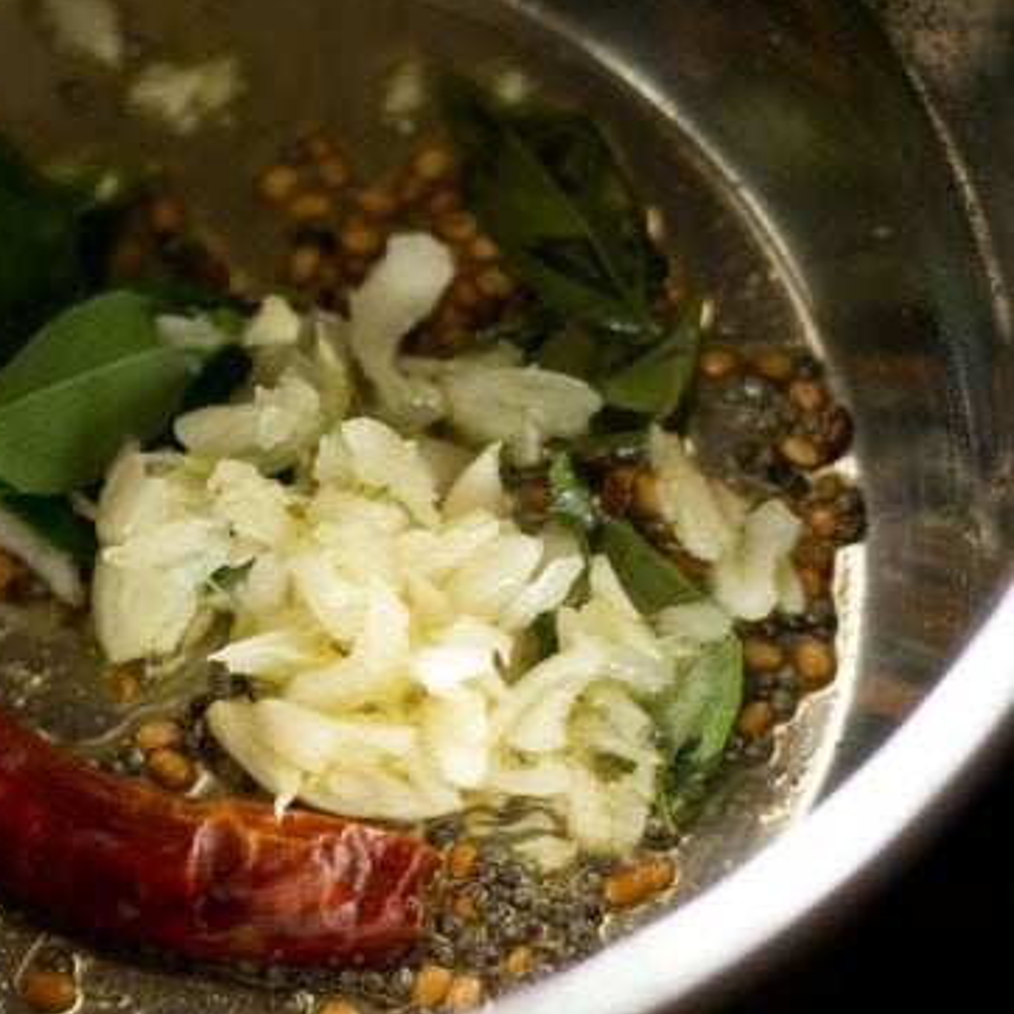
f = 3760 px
[request] What distance separates the curry leaf near (696, 673) from the camera? Give it in mm. Leave out the unit.
[reply] 322
[request] how far away is the curry leaf near (696, 673) from the surface at (749, 74)
Give it in mm. Leave out the unit.
[reply] 72
[request] From the viewpoint of this shot, is the surface at (679, 443) under 600 mm away?
[reply] Yes.
[request] For this image, determine the depth of the surface at (749, 74). Give it in mm. Leave out the unit.
[reply] 366
[request] From the surface at (953, 51), how far is the surface at (387, 410)? Give it in mm. Leave out the unit.
[reply] 63
[request] So how far away from us is the surface at (387, 410) in this picture? Give it in mm. Leave out the unit.
[reply] 336
[request] what is distance of the surface at (953, 51) to the camera
Give it in mm. Leave out the unit.
[reply] 346
